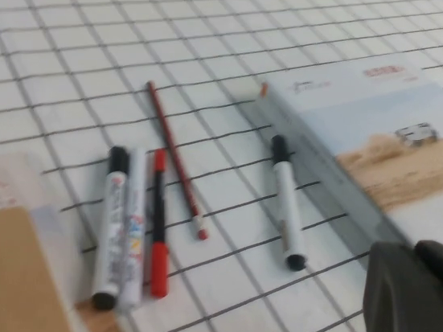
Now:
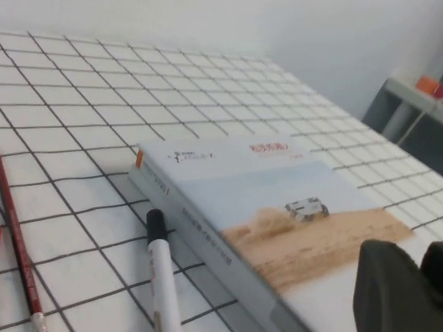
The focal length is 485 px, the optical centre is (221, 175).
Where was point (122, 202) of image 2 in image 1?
[251, 127]
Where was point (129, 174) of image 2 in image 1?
[254, 101]
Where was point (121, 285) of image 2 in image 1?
[254, 198]
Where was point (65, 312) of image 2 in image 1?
[215, 216]
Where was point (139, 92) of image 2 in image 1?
[258, 16]
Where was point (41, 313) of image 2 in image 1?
[200, 216]
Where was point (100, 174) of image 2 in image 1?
[231, 102]
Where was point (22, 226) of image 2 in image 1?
[178, 148]
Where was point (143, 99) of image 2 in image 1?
[262, 23]
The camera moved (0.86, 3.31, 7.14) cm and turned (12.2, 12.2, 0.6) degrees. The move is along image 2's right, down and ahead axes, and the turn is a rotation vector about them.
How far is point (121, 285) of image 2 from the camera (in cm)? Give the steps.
Match in image 1: (254, 198)
Lens distortion: small
Without the rotation = (254, 198) rotated by (-12.2, -12.2, -0.6) degrees = (150, 305)
Parallax in x = 150 - 121 = 29 px
Pixels from centre = 150 - 221 = -71 px
Depth = (focal length * move right - pixels from centre * move ahead) / parallax = (485 * 0.86 - (-71) * 7.14) / 29 = (417.1 - (-506.94)) / 29 = 924.04 / 29 = 31.9 cm
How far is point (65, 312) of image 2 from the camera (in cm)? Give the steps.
Match in image 1: (215, 216)
Lens distortion: small
Without the rotation = (215, 216) rotated by (-12.2, -12.2, -0.6) degrees = (108, 327)
Parallax in x = 108 - 65 = 43 px
Pixels from centre = 108 - 221 = -113 px
Depth = (focal length * move right - pixels from centre * move ahead) / parallax = (485 * 0.86 - (-113) * 7.14) / 43 = (417.1 - (-806.82)) / 43 = 1223.92 / 43 = 28.5 cm
